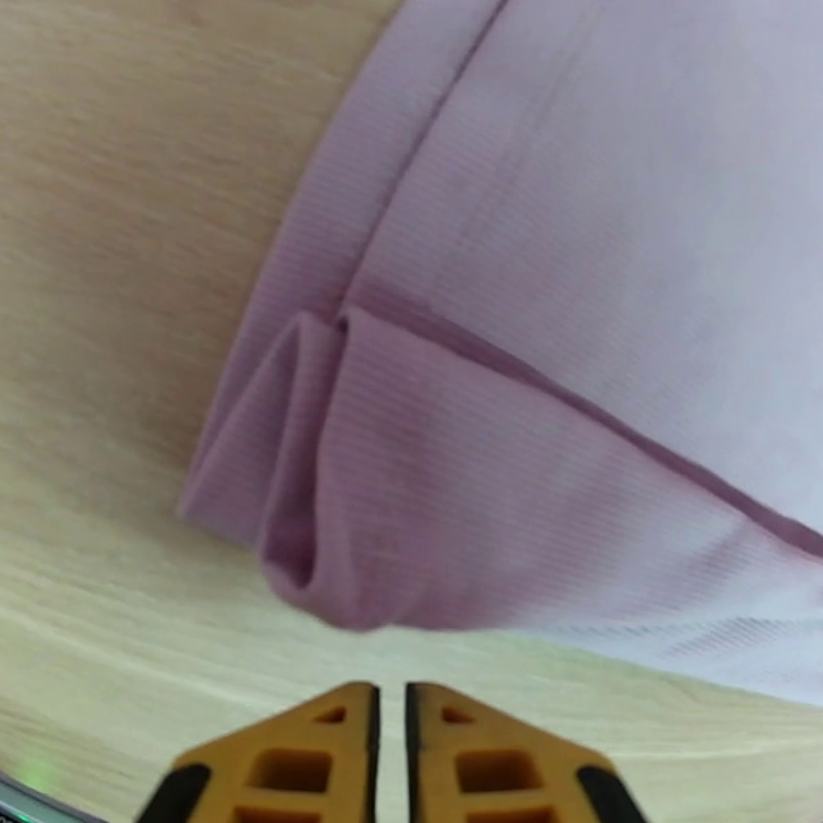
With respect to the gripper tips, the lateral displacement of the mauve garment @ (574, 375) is 4 cm to the right.
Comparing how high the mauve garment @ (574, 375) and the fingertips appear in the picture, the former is higher.
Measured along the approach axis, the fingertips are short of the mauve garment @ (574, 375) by 4 cm.
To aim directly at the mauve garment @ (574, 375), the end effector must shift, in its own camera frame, up.
